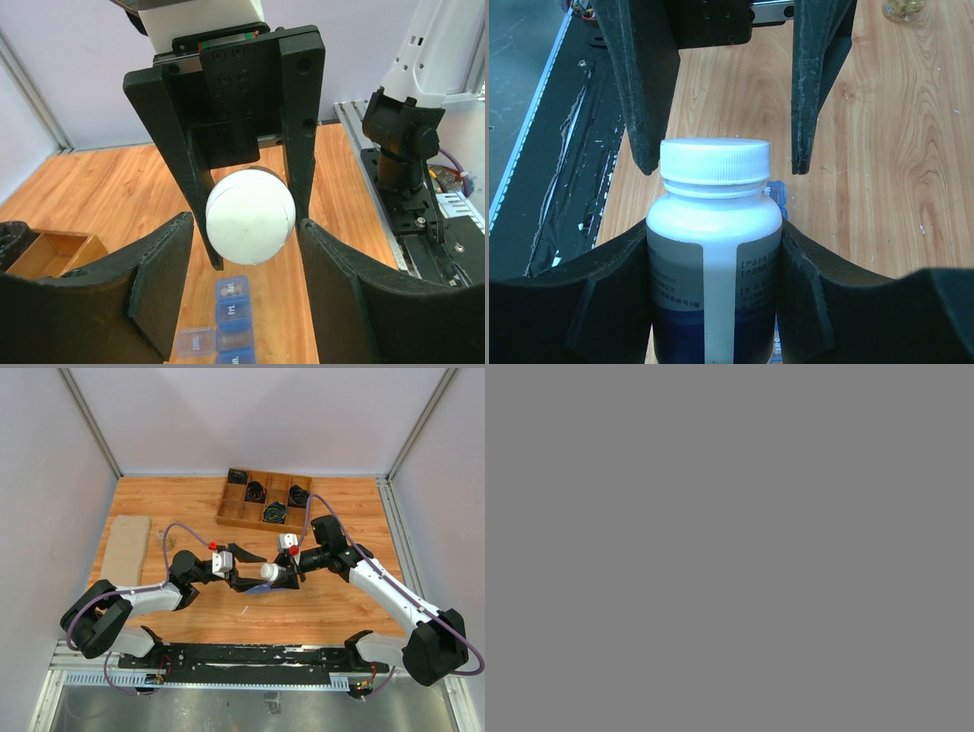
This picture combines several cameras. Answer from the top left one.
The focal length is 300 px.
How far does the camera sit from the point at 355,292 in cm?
7.0

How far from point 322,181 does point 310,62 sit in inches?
14.86

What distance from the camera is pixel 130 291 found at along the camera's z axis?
7.2 centimetres

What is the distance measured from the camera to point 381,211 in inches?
16.86

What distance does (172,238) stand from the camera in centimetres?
10.9

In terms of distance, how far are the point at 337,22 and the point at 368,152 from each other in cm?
28.5

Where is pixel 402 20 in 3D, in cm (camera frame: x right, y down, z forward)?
(31.7, -33.3, 59.5)

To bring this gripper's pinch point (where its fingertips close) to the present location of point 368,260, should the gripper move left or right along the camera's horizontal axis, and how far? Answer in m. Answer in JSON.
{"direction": "right", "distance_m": 0.038}

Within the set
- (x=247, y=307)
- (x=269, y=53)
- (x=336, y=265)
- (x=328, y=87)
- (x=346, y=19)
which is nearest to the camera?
(x=336, y=265)

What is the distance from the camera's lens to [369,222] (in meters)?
0.417

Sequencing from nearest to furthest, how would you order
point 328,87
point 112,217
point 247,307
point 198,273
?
point 247,307 → point 198,273 → point 112,217 → point 328,87

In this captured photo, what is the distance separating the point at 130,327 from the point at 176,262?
0.141 feet

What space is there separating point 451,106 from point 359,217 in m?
0.395

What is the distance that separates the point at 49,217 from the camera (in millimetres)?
543

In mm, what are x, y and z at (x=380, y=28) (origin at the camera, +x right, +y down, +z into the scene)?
(275, -323, 606)

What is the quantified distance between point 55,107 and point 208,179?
29.82 inches

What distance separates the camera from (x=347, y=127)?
0.623m

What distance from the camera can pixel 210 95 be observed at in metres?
0.174

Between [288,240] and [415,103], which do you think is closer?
[415,103]

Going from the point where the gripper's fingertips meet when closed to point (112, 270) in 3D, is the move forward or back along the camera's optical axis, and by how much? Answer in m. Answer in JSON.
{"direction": "back", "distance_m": 0.075}

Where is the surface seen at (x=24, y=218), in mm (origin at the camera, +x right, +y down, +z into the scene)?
(-422, 64, 552)

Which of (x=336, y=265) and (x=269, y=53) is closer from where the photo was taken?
(x=336, y=265)

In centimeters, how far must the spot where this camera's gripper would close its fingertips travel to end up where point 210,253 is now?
4.5

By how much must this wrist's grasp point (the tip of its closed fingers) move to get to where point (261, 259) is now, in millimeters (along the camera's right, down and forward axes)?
(7, 17, -8)

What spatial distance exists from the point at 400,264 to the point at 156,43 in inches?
14.09

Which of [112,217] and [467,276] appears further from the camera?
[112,217]

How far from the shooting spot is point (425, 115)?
350 mm
